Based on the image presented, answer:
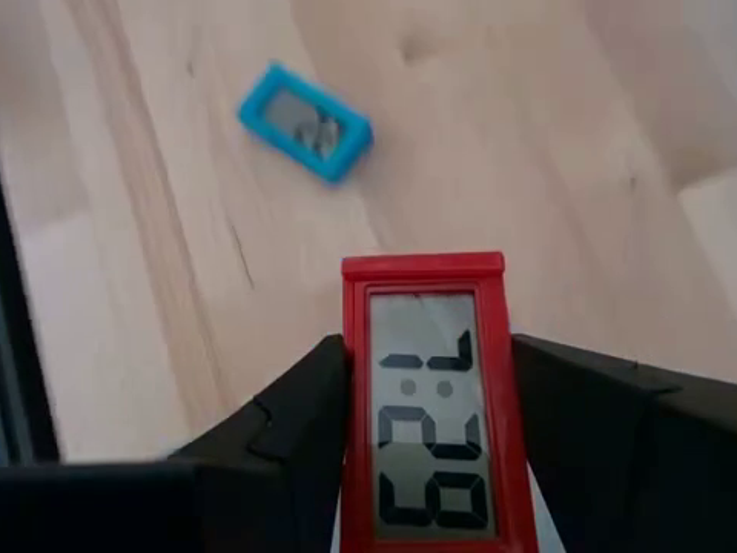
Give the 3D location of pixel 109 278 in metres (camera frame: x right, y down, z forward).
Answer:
(-0.136, 0.001, 0.267)

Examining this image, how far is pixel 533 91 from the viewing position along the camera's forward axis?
25.0 centimetres

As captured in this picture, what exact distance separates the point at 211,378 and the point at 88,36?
21.4cm

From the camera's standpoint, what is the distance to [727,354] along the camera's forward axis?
21.6 cm

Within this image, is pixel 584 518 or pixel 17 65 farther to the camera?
pixel 17 65

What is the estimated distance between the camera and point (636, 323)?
0.224 metres

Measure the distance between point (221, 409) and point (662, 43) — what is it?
0.936 feet

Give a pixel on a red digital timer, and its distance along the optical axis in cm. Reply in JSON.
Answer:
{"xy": [426, 403], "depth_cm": 9.3}

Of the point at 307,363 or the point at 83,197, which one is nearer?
the point at 307,363

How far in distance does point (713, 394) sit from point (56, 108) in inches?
13.32

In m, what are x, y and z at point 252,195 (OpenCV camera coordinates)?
(-0.060, -0.042, 0.263)

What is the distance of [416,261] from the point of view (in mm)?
105

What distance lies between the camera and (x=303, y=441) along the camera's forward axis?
65 mm

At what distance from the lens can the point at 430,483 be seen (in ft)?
0.285

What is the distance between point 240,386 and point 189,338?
0.036 meters

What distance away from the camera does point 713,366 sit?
21.6cm

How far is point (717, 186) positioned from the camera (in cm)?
22.9

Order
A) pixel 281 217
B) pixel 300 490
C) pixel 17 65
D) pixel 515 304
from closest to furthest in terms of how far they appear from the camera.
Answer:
pixel 300 490 → pixel 515 304 → pixel 281 217 → pixel 17 65
